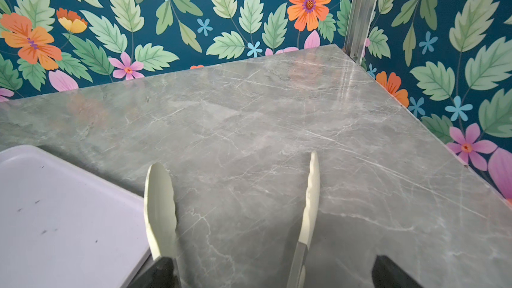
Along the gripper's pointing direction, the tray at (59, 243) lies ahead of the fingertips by 3 inches.
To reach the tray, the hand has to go left.
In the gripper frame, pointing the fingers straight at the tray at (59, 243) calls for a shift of 8 inches left and 3 inches down.
